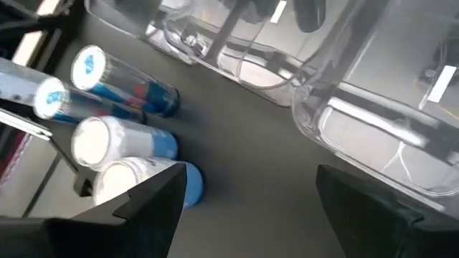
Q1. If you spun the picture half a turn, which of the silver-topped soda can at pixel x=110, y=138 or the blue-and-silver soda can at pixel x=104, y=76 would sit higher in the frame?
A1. the silver-topped soda can

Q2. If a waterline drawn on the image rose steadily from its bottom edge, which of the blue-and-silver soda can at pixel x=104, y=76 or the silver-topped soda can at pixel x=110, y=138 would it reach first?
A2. the silver-topped soda can

